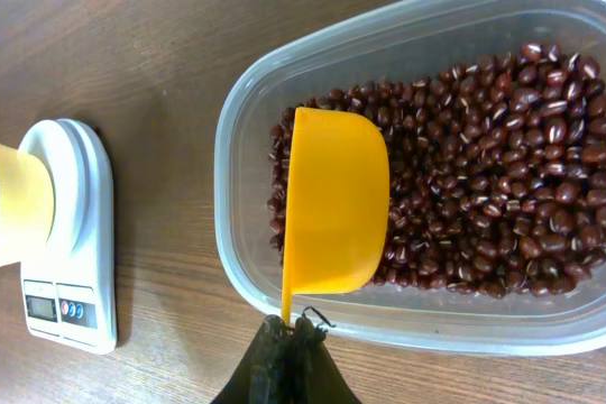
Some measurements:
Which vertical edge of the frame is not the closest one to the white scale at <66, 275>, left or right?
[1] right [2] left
1

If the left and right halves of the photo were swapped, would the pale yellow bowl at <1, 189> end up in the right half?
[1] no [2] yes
2

